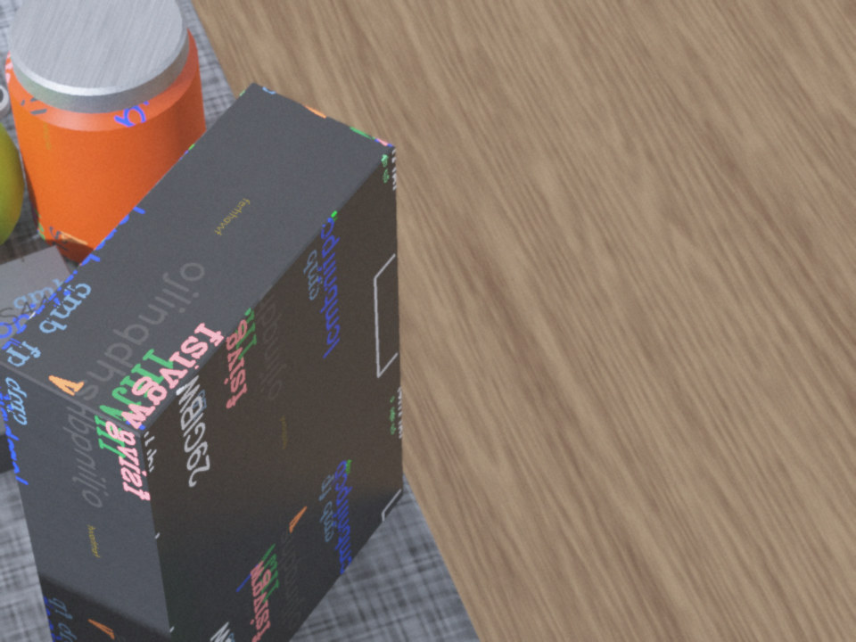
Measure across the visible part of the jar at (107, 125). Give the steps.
Real size ≈ 8.1 cm
Endpoints: (17, 135), (203, 115)
Apparent size = √((203 - 17)² + (135 - 115)²) = 187 px
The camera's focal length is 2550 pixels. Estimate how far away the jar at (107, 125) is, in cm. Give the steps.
Depth = focal length · real size / apparent size = 2550 · 8.1 / 187 = 110.5 cm
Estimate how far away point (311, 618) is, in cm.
103.0
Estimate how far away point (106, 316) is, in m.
0.855
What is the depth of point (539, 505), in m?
1.976
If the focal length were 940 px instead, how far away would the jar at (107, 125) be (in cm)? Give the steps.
Depth = focal length · real size / apparent size = 940 · 8.1 / 187 = 40.7 cm
